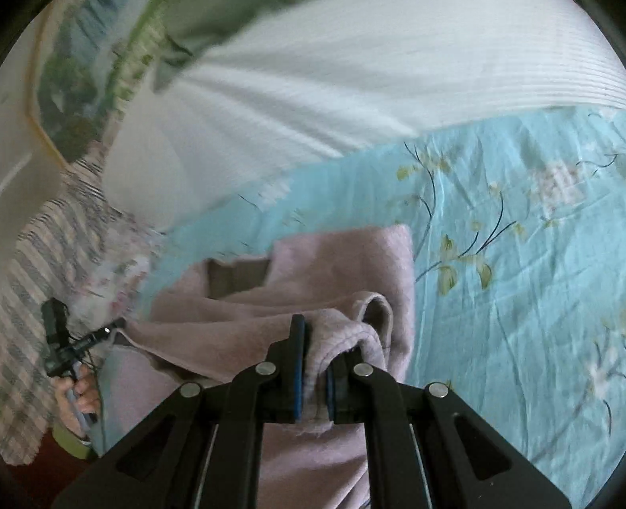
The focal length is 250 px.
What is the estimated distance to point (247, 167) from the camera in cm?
43.5

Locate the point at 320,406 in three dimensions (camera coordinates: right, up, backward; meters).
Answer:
(0.003, -0.058, -0.082)

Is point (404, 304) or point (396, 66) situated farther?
point (396, 66)

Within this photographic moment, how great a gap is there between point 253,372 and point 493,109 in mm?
404

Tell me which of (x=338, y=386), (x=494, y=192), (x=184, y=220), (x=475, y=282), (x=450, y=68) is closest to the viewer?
(x=338, y=386)

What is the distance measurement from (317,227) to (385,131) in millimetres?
178

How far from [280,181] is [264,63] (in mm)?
209

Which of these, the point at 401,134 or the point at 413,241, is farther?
the point at 401,134

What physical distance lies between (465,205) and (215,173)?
1.478 feet

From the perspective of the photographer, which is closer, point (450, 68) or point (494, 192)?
point (494, 192)

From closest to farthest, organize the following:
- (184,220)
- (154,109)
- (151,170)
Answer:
1. (154,109)
2. (151,170)
3. (184,220)

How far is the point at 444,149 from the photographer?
257 mm

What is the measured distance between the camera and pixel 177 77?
0.961ft

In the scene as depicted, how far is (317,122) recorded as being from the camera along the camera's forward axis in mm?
339

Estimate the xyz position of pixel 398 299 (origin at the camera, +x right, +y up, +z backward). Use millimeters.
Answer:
(61, -32, -168)

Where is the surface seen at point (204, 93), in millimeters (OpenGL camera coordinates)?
(-181, 270, -319)

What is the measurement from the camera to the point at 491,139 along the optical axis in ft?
0.728

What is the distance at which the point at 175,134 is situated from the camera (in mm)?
392

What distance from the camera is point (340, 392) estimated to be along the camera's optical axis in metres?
0.071

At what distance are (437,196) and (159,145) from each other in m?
0.529

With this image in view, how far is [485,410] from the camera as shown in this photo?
10.6cm

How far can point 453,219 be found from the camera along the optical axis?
7.69 inches

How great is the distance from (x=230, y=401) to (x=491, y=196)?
0.823ft
